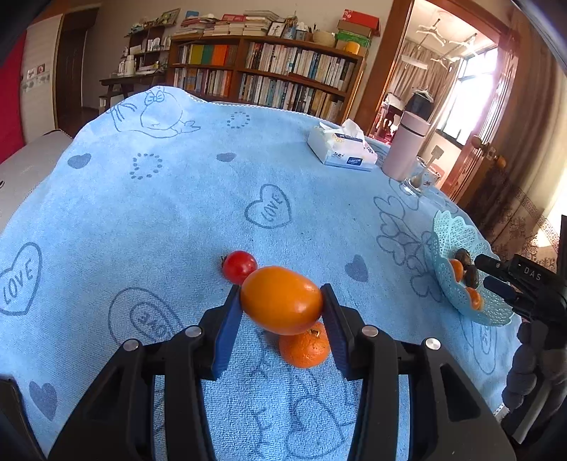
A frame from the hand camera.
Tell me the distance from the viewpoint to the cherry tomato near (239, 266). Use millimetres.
175 mm

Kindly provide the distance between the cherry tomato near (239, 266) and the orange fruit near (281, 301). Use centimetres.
8.5 cm

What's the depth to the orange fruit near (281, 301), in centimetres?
9.8 cm

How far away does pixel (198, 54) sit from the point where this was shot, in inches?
50.3 in

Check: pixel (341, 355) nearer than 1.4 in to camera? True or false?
false

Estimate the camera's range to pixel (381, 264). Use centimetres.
24.7 cm

